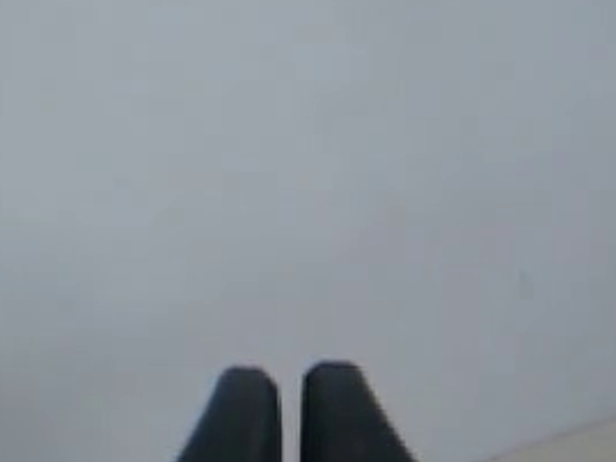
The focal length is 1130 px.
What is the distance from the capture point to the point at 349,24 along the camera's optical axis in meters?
0.635

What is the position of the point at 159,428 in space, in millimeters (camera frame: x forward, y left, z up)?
(735, 95, -126)

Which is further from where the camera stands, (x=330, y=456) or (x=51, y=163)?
(x=51, y=163)

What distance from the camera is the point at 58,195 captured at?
0.687 meters

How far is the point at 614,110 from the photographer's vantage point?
0.642 metres

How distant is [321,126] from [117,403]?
0.743 feet

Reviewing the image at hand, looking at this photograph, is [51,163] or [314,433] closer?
[314,433]

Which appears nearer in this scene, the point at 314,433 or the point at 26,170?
the point at 314,433

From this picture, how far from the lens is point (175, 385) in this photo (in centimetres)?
72.4

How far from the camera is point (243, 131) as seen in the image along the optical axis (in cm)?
66.3

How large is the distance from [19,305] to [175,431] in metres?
0.127

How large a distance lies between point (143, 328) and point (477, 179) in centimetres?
22.7

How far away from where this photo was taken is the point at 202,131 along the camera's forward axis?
66.5 centimetres

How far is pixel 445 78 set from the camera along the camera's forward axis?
0.642 m

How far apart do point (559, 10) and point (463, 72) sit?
6.3cm

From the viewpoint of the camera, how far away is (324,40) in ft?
2.098

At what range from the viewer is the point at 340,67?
0.644 meters

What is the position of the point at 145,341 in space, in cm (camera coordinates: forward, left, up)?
(71.5, 10.2, -6.9)

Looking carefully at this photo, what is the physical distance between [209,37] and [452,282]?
0.207 meters

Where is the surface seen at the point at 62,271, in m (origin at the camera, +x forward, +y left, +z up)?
(0.704, 0.152, -0.025)

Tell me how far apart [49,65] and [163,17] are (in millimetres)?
76
